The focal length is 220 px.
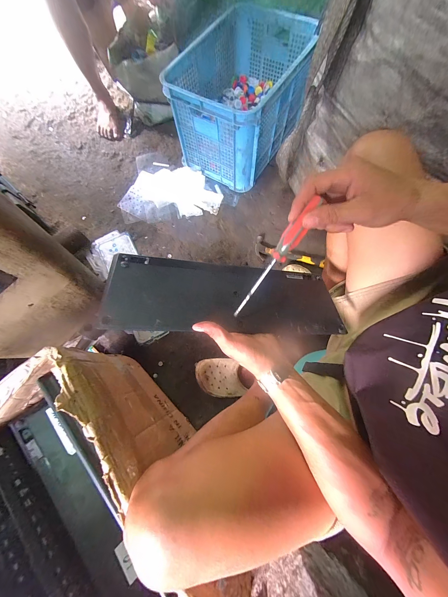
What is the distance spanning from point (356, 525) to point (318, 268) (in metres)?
0.682

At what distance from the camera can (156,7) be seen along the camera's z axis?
768mm

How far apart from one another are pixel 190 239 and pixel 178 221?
0.103 meters

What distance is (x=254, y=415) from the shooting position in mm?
396

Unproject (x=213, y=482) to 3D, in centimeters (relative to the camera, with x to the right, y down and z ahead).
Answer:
(-1.3, 22.1, 25.9)

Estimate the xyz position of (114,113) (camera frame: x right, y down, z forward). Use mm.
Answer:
(-490, -825, 960)

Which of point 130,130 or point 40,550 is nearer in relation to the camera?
point 40,550

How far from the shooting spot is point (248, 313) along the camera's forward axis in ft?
1.204

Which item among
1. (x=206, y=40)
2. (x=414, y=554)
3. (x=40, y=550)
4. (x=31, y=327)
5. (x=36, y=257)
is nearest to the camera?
(x=414, y=554)

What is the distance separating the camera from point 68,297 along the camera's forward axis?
0.577 meters

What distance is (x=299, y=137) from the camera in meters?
0.724

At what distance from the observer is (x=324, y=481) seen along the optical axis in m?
0.274

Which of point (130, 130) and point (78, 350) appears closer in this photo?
point (78, 350)

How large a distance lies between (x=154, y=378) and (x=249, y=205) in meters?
0.741

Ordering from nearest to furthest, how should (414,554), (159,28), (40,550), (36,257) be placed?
(414,554)
(40,550)
(36,257)
(159,28)

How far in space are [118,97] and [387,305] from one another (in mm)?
1469

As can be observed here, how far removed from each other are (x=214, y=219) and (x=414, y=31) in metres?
0.641

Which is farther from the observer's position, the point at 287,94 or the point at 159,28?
the point at 159,28

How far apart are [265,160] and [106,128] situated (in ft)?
2.418

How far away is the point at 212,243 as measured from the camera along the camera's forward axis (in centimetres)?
84.0

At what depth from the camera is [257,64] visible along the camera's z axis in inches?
34.36

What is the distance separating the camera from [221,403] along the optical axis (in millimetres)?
676

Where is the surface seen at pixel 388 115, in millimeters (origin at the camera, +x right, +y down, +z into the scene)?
(322, -359, 422)
